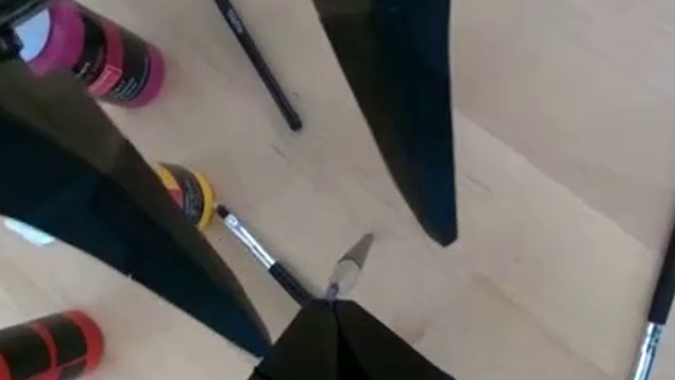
Input: Tell me how far into the scene the surface at (145, 232) sits, measured from the camera. [centimeters] A rough figure will do.
Output: 10cm
Input: Tell me how far into the scene the surface at (444, 69) sits, measured from the camera. [centimeters] A rough figure will do.
Output: 10cm
Input: Tell me how far into the scene the surface at (546, 48) sits, measured from the camera. [centimeters] A rough figure will do.
Output: 24cm
Input: Tell me how far into the scene the surface at (523, 336) sits, measured from the camera. [centimeters] A rough figure will do.
Output: 23cm
Input: Tell me how far into the scene the surface at (306, 273) sits, measured from the camera. [centimeters] A rough figure will do.
Output: 25cm
Input: Tell me how far into the scene the surface at (488, 30) sits, measured from the camera. [centimeters] A rough figure will do.
Output: 24cm
Input: Depth to the surface at (463, 105), please. [centimeters] A rough figure will do.
Output: 24cm
